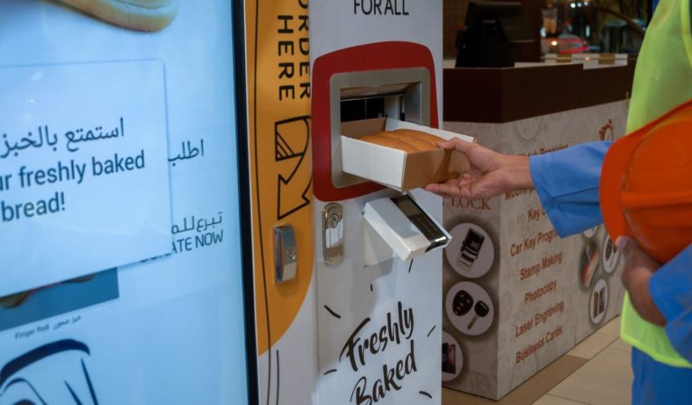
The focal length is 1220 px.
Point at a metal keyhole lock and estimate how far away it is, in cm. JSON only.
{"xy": [332, 233], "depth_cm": 212.7}
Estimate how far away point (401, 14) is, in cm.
222.5
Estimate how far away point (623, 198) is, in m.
1.632
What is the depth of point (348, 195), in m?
2.160
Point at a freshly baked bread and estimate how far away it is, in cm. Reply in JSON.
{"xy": [405, 139], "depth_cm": 213.6}
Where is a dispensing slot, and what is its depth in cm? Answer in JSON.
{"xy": [375, 104], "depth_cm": 229.8}
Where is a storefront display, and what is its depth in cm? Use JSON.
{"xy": [523, 264], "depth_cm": 343.5}
